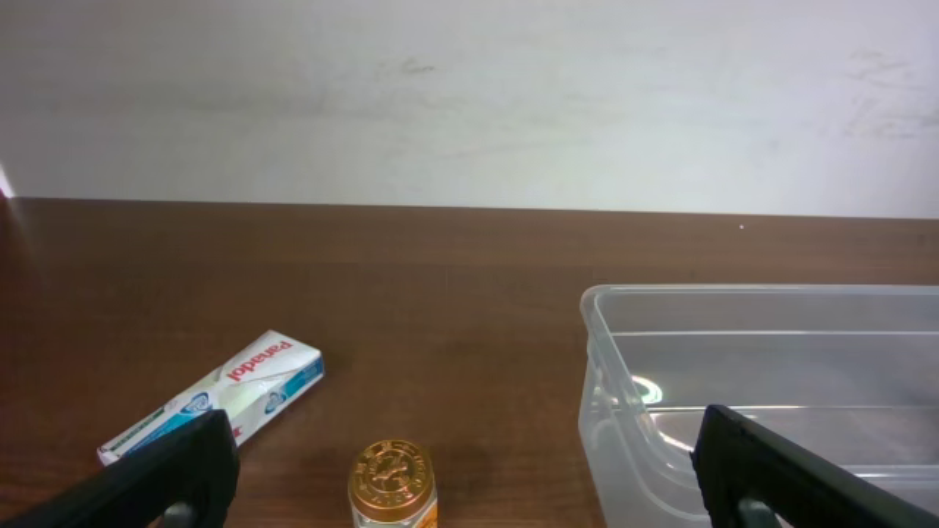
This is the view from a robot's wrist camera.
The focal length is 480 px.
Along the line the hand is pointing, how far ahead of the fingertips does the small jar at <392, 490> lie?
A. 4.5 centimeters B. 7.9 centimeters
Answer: B
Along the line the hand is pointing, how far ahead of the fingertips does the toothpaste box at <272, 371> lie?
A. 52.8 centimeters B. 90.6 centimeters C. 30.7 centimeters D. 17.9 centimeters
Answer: D
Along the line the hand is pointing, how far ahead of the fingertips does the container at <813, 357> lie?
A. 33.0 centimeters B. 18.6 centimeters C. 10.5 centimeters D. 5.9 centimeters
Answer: B
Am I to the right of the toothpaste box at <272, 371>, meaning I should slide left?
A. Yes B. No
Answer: A
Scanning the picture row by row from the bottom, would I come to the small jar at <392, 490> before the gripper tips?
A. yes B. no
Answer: A
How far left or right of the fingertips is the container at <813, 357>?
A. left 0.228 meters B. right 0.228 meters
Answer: B
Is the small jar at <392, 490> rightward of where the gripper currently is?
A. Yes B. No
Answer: B
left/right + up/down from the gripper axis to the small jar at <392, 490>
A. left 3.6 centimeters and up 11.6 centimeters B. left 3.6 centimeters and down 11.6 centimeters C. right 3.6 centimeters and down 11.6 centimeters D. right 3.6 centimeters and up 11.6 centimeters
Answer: B
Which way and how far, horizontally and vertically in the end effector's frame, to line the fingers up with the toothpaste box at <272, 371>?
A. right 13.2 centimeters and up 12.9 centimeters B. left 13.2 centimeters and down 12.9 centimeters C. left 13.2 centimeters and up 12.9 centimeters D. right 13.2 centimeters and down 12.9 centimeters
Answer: B
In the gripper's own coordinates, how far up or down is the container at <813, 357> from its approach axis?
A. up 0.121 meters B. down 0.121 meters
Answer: B
